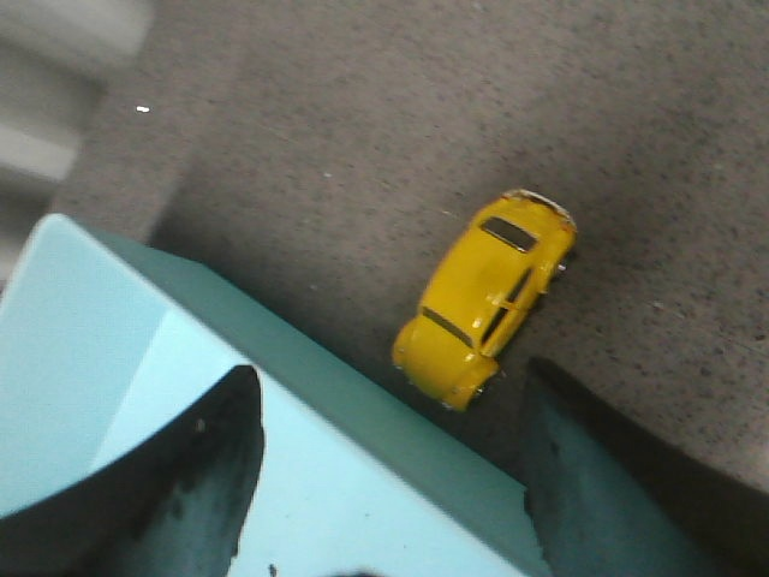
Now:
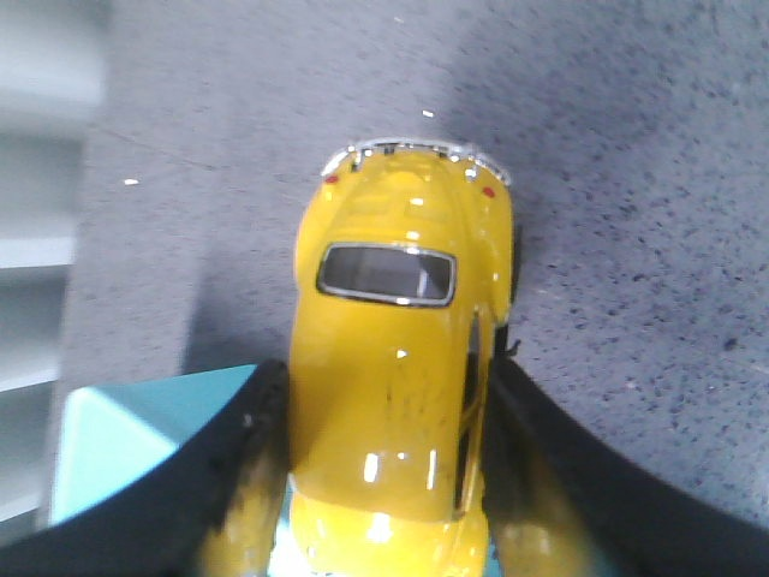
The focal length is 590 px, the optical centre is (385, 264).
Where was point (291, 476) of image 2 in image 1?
moved
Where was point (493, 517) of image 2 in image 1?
on the gripper
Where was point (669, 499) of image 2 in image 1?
on the gripper
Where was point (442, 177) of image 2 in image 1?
moved
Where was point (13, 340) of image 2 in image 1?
out of view
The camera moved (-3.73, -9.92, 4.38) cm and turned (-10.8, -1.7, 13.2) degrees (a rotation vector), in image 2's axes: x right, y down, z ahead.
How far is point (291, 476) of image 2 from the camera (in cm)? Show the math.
Same point in image 1: it moved, so can't triangulate
Depth by eye: about 10.2 cm
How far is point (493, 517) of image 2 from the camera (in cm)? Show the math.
Same point in image 1: it moves with the camera, so can't triangulate
Depth by eye: about 9.9 cm
